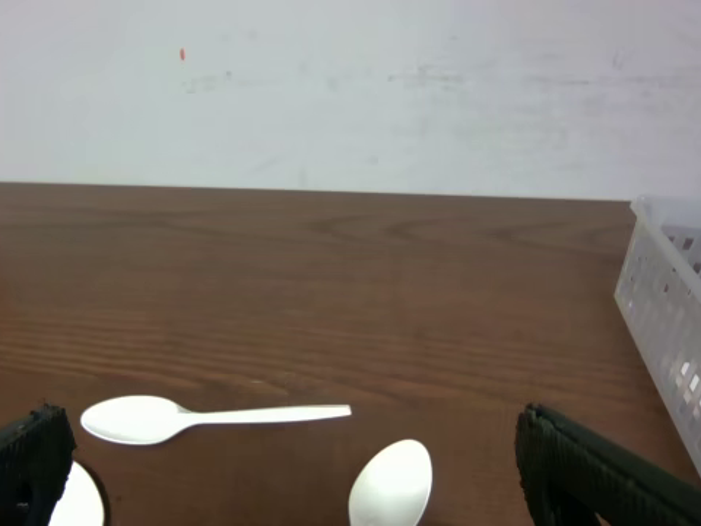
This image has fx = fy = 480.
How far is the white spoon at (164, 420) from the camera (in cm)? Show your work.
Actual size ≈ 13.6 cm
Opposite edges: (81, 420), (298, 420)
Apparent size = 298 - 81 = 217 px
Distance from the camera = focal length · actual size / apparent size = 480 · 13.6 / 217 = 30.1 cm
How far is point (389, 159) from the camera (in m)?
0.574
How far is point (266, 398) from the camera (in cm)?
32.1
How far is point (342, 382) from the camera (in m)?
0.332
